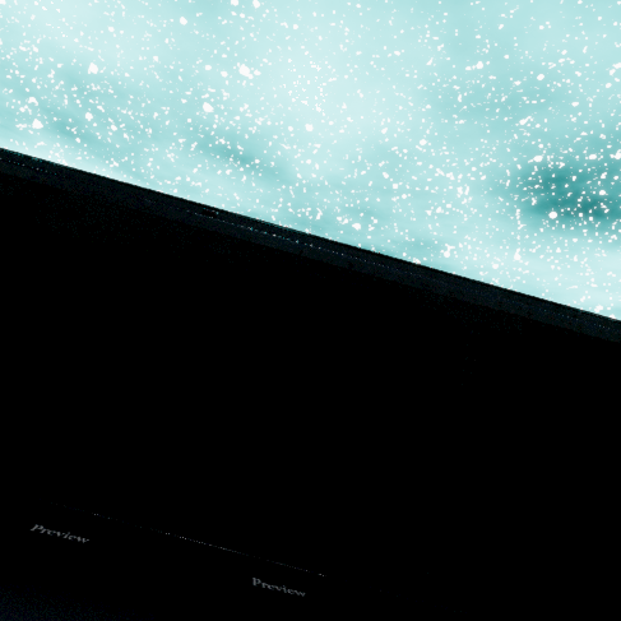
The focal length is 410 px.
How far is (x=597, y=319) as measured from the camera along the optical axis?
13.4ft

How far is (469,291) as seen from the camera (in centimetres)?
390

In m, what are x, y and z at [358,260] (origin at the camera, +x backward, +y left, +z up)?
(-3.81, -0.44, 0.50)

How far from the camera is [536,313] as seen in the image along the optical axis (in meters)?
3.96

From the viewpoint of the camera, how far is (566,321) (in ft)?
13.1

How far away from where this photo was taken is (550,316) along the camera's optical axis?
3.97 meters

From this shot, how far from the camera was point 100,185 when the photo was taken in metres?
3.65

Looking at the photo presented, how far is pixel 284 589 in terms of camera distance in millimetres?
5076

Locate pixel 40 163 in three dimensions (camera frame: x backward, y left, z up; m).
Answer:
(-3.60, 2.55, 1.40)

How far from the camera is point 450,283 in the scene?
3.94 m

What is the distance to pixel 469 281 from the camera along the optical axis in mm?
3962

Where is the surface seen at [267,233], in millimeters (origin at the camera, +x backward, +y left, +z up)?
(-3735, 413, 741)
